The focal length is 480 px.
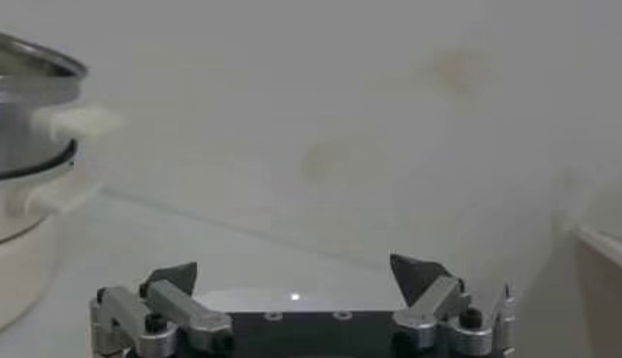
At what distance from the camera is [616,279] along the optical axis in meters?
0.749

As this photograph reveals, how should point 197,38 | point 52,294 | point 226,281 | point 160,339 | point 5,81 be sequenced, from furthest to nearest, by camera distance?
point 197,38 > point 226,281 > point 52,294 > point 5,81 > point 160,339

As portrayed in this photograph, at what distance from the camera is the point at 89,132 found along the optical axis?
1.147 ft

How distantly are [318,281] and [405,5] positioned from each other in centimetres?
39.4

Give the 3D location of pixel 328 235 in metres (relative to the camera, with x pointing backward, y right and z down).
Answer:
(-0.741, 0.025, 0.086)

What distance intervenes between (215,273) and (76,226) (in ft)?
0.621

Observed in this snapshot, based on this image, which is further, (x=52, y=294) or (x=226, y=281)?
(x=226, y=281)

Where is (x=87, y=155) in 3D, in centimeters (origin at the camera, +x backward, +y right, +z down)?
(-70.4, -34.2, -3.5)

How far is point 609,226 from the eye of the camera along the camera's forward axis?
0.740 meters

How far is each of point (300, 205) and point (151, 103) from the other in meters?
0.269

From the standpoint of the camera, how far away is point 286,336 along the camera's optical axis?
0.154 m

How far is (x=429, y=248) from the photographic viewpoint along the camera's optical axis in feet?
2.453

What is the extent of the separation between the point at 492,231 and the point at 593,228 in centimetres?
14.7

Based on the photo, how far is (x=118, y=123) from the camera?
411mm

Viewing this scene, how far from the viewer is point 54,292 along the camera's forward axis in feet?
1.508

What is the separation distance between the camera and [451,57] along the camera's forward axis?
67.3cm

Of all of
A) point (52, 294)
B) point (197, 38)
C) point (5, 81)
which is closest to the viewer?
point (5, 81)

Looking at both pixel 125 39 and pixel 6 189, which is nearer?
pixel 6 189

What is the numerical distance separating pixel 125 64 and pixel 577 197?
0.691 m

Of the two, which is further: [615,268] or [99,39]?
[615,268]

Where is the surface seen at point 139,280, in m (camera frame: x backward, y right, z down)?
(-0.526, -0.192, 0.113)

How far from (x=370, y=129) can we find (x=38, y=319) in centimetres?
47.7

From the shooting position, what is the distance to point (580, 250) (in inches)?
29.46
